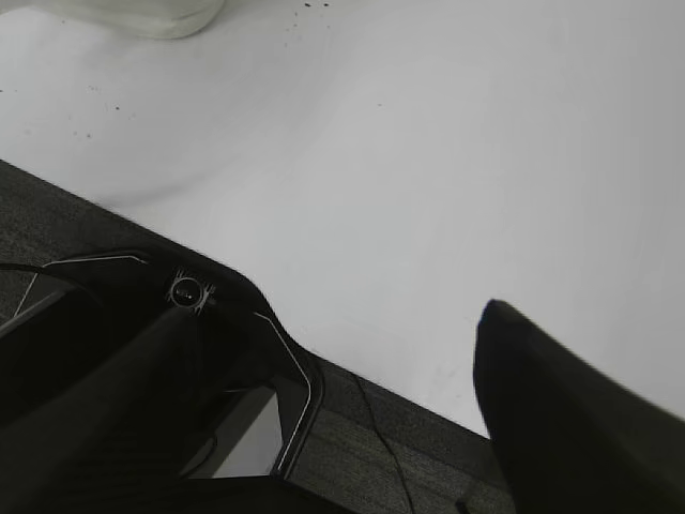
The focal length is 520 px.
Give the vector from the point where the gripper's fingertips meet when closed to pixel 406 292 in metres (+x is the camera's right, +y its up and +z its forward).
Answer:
(0.036, -0.006, 0.173)

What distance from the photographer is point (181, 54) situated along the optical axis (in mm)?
306

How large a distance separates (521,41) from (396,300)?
0.16 metres

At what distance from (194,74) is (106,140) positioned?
65 millimetres

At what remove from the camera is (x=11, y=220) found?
1.06 metres

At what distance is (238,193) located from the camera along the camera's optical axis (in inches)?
11.95

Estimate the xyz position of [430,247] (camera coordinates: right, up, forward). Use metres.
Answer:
(0.048, -0.006, 0.294)

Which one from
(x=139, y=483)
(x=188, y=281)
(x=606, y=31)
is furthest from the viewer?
(x=188, y=281)

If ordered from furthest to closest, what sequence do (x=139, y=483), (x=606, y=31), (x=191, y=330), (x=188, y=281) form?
(x=188, y=281), (x=606, y=31), (x=191, y=330), (x=139, y=483)

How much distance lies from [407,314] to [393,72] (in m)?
0.14

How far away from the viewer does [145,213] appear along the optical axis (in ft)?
1.01

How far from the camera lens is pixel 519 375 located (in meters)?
0.10

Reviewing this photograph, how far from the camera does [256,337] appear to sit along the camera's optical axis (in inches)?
38.88

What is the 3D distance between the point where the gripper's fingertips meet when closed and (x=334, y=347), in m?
0.18

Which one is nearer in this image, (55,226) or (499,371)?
(499,371)

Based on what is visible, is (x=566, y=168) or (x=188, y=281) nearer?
(x=566, y=168)

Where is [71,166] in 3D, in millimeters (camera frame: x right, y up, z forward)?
(-162, 42, 314)

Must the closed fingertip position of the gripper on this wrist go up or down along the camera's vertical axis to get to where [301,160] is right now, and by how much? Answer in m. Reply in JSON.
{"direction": "up", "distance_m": 0.070}

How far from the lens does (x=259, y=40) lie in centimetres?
30.0

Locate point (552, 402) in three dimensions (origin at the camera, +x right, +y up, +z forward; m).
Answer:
(0.033, -0.026, 0.083)

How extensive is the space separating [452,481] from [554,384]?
1073 millimetres

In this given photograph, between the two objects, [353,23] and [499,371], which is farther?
[353,23]

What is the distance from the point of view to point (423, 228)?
29.4 centimetres

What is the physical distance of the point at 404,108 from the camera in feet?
0.97

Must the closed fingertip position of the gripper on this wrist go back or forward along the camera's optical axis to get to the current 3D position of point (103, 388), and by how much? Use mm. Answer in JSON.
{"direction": "back", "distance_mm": 37}

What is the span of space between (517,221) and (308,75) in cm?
14.2
